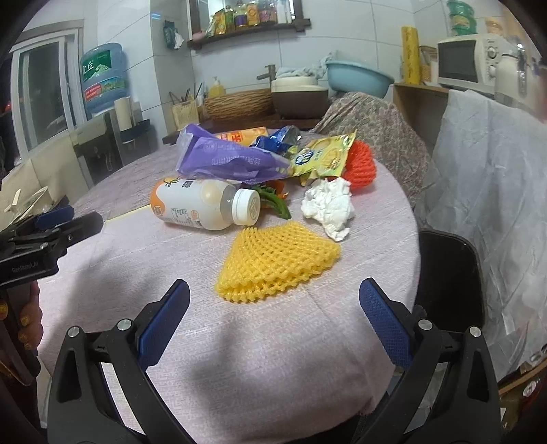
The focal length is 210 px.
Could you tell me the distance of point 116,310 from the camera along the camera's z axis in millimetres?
157

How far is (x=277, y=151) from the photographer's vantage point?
349 millimetres

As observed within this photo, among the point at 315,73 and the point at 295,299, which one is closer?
the point at 295,299

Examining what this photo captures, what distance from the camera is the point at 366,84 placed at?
0.71m

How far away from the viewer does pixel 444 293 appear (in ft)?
1.44

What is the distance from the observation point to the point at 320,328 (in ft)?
0.47

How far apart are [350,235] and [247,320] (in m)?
0.14

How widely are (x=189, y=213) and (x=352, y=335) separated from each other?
199mm

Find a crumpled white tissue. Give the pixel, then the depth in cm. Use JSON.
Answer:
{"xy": [330, 205], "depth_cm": 21.5}

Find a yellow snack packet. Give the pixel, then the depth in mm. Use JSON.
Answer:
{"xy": [321, 157], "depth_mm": 288}

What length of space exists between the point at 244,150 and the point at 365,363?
0.23m

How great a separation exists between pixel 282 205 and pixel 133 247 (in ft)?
0.67

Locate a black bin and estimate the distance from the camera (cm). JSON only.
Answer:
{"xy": [448, 273], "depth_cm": 42.7}

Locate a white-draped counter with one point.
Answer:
[496, 171]

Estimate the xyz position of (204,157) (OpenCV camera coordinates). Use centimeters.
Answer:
(-7.7, -7.0, 21.6)

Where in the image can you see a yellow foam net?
(277, 256)

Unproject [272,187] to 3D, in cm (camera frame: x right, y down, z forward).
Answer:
(-0.3, -4.2, 26.6)

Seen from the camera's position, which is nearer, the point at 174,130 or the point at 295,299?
the point at 295,299

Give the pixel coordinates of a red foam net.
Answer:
[361, 164]

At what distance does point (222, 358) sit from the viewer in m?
0.13

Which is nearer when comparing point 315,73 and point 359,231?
point 359,231

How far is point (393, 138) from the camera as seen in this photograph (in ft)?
2.46

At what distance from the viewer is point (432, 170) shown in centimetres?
61.7
